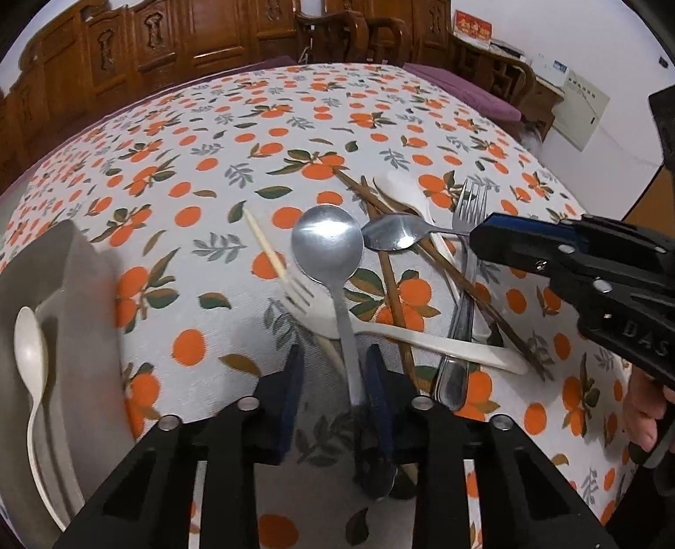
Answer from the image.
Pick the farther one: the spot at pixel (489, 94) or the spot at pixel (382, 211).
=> The spot at pixel (489, 94)
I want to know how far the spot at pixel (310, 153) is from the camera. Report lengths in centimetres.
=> 22.7 cm
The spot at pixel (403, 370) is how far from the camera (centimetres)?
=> 13.0 cm
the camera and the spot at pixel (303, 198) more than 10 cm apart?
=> Yes
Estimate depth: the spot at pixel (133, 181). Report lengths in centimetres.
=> 20.2 cm
